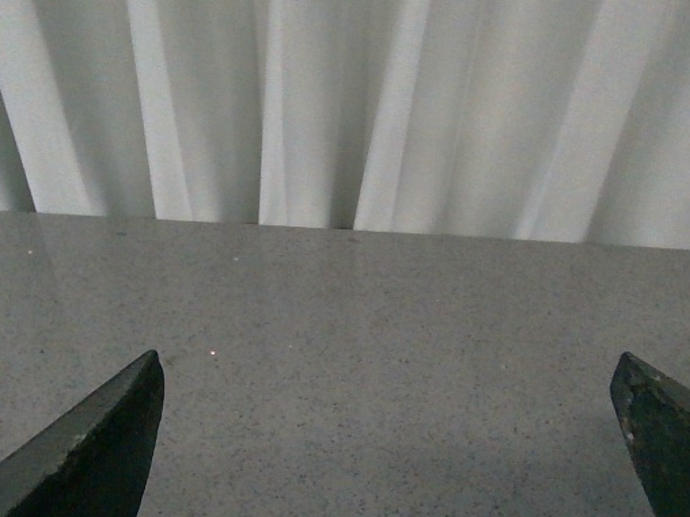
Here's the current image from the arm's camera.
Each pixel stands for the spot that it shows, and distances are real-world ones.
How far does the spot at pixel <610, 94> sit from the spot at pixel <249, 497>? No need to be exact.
53 cm
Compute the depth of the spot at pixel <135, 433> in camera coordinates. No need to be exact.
9 cm
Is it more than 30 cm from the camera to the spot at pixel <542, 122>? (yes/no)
Yes
